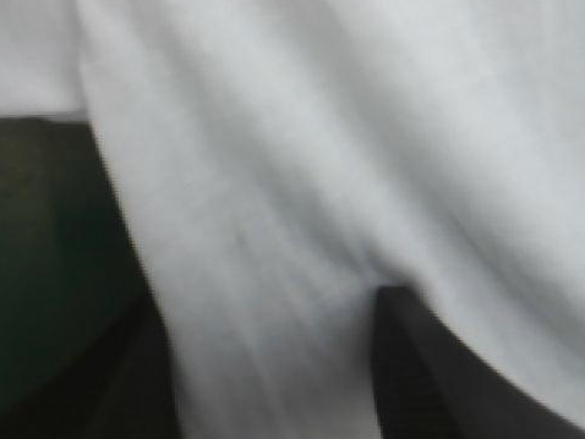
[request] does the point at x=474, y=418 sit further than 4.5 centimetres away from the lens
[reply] Yes.
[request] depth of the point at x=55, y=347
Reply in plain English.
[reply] 11.9 centimetres or so.
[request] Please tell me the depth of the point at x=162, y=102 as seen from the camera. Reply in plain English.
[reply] The depth is 10.3 centimetres.
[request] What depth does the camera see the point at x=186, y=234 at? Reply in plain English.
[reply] It's 10.9 centimetres away.
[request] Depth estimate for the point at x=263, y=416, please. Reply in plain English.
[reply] Around 12.5 centimetres.
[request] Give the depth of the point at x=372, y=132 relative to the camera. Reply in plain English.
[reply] 10.4 centimetres or so.
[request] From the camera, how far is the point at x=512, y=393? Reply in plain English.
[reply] I'd say 8.2 centimetres.
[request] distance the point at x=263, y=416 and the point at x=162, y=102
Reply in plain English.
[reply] My estimate is 6.6 centimetres.
